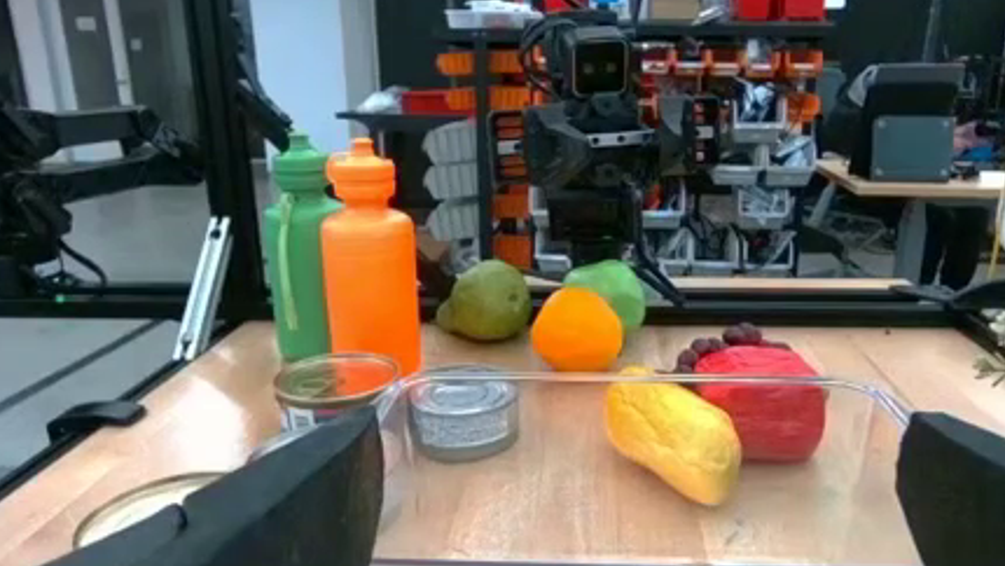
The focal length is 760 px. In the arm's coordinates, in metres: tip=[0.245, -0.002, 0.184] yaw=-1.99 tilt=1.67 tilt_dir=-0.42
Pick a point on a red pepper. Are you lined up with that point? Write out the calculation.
Red pepper: at (777, 412)
Going straight down, the gripper lands: below the image
Gap right in the image ≈ 0.122 m
Gap up in the image ≈ 0.342 m
Image right, in the arm's axes = (cos(yaw), sin(yaw)) = (cos(-1.99), sin(-1.99)) = (-0.407, -0.913)
Image up, in the arm's axes = (-sin(yaw), cos(yaw)) = (0.913, -0.407)
Move = gap right * image right + gap up * image up = 0.122 * (-0.407, -0.913) + 0.342 * (0.913, -0.407) = (0.263, -0.251) m
Goal = tip + move = (0.245, -0.002) + (0.263, -0.251) = (0.508, -0.253) m
Length of the move = sqrt(0.263^2 + (-0.251)^2) = 0.364 m
Lined up (within 0.02 m)? 0.364 >= 0.02, so no
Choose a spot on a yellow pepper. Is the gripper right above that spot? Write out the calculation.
Yellow pepper: at (671, 433)
Going straight down, the gripper lands: below the image
Gap right in the image ≈ 0.053 m
Gap up in the image ≈ 0.317 m
Image right, in the arm's axes = (cos(yaw), sin(yaw)) = (cos(-1.99), sin(-1.99)) = (-0.407, -0.913)
Image up, in the arm's axes = (-sin(yaw), cos(yaw)) = (0.913, -0.407)
Move = gap right * image right + gap up * image up = 0.053 * (-0.407, -0.913) + 0.317 * (0.913, -0.407) = (0.268, -0.177) m
Goal = tip + move = (0.245, -0.002) + (0.268, -0.177) = (0.513, -0.179) m
Length of the move = sqrt(0.268^2 + (-0.177)^2) = 0.321 m
Lined up (within 0.02 m)? 0.321 >= 0.02, so no
